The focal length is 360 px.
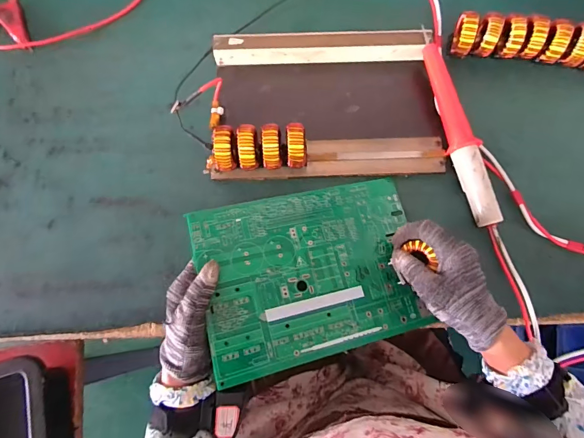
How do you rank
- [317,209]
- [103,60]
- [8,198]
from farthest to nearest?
[103,60], [8,198], [317,209]

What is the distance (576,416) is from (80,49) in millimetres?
725

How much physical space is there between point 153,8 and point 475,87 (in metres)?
0.486

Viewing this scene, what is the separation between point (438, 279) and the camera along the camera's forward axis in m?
0.348

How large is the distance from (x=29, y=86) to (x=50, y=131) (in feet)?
0.262

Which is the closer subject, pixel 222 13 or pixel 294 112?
pixel 294 112

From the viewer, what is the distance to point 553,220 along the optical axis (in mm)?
463

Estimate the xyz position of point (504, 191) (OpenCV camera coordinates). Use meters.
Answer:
(0.268, -0.035, 0.442)

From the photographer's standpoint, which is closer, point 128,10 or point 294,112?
point 294,112

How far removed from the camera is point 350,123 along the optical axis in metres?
0.476

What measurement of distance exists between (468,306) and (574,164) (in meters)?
0.309

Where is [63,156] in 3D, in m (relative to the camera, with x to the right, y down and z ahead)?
(-0.299, -0.081, 0.477)

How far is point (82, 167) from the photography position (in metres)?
0.472

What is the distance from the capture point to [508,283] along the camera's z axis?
1.335 ft

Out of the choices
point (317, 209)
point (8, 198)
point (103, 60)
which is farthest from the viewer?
point (103, 60)

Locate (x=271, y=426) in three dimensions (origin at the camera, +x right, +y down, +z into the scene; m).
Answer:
(-0.026, 0.272, 0.472)

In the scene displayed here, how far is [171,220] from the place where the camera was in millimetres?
453

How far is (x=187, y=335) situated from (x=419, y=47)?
0.452 meters

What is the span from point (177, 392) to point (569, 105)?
611 mm

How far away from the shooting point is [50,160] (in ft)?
1.560

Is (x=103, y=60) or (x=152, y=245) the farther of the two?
(x=103, y=60)

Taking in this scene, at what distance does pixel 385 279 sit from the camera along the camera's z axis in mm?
413

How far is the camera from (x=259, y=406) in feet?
1.589
